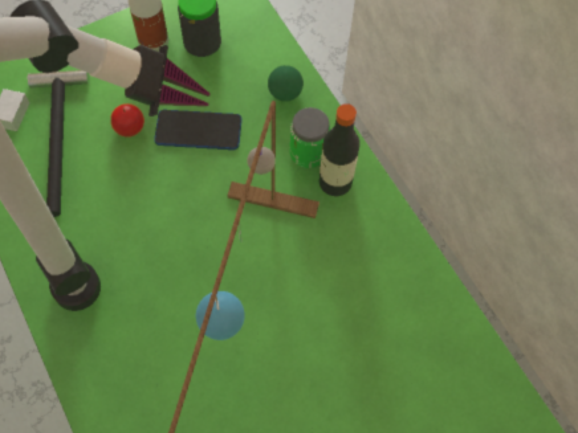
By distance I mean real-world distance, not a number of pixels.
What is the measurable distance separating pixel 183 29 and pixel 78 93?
23.3cm

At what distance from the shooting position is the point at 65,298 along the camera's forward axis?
1.273m

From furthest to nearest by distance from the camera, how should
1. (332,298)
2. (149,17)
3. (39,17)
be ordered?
(149,17)
(332,298)
(39,17)

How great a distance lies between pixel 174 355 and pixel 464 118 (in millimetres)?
862

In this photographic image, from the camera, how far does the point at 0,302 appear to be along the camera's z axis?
205.5 cm

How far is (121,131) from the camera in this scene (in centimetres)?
140.6

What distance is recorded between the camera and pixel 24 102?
56.90 inches

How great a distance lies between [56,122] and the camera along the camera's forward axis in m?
1.423

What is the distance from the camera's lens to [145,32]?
1465 mm

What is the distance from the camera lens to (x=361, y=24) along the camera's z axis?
2009 mm

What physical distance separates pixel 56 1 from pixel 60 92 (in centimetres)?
116.1

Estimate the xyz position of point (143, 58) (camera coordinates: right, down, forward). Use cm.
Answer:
(-18.9, -20.5, 101.7)

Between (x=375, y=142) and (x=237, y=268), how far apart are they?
1046 millimetres

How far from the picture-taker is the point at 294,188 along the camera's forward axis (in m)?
1.404

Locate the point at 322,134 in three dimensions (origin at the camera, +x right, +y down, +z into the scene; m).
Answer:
(0.057, -0.139, 1.331)

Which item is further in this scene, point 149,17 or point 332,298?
point 149,17

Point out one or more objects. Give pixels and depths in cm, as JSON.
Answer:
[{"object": "jar", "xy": [199, 21], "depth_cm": 142.2}, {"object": "block", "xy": [11, 109], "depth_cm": 142.3}, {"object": "bottle", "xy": [147, 12], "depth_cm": 141.4}, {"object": "hammer", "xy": [56, 127], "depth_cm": 141.8}]
